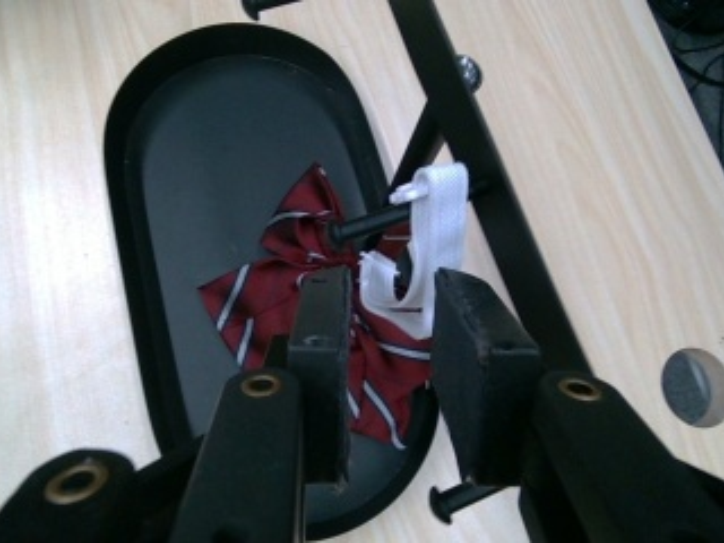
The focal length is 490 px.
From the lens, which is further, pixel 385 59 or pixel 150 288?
pixel 385 59

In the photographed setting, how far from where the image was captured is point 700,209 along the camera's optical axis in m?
0.352

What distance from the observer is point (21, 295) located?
0.275 m

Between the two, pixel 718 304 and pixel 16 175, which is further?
pixel 718 304

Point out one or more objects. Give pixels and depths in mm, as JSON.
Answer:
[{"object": "red striped bow", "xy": [263, 304], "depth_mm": 285}]

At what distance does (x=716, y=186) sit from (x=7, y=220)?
47.0cm

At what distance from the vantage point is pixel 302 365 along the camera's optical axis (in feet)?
0.245

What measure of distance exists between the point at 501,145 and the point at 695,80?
1.239 metres

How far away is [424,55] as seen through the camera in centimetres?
13.3

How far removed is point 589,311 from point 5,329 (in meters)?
0.354

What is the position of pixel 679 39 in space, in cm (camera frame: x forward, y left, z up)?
(127.2, -80.5, 58.9)

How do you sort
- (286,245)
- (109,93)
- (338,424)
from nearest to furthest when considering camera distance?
(338,424), (286,245), (109,93)

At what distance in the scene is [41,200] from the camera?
288mm

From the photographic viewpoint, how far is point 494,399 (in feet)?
0.244

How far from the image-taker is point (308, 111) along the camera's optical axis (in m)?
0.321

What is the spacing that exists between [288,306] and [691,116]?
325 millimetres

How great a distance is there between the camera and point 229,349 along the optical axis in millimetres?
279

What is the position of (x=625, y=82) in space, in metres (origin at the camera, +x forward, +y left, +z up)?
(0.366, -0.193, 0.139)
